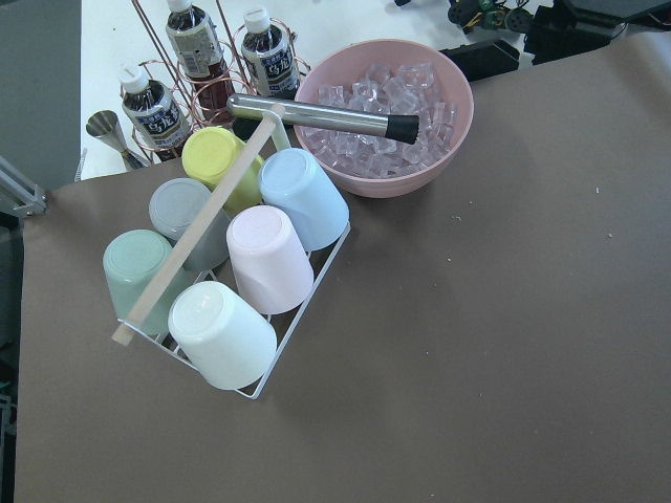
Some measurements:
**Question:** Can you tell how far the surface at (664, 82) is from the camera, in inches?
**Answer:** Maybe 24.6 in.

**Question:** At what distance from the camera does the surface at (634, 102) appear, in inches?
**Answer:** Roughly 24.3 in.

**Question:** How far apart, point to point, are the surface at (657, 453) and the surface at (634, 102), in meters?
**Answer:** Best guess: 0.421 m.

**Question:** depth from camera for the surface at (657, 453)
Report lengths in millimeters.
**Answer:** Approximately 453 mm.

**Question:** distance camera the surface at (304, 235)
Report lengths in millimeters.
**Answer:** 466 mm, roughly.

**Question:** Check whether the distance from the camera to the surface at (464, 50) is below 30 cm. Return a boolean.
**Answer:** False

